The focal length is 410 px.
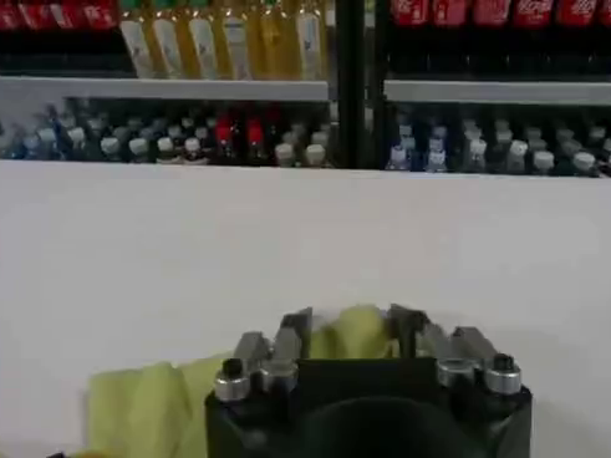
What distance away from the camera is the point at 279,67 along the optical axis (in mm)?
792

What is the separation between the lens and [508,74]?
2.354ft

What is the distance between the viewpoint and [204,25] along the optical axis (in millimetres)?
782

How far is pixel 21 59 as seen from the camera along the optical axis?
2.988ft

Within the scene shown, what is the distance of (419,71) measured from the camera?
0.749 meters

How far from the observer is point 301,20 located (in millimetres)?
732

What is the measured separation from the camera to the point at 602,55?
690 millimetres

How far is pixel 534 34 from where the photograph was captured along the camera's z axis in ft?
2.314
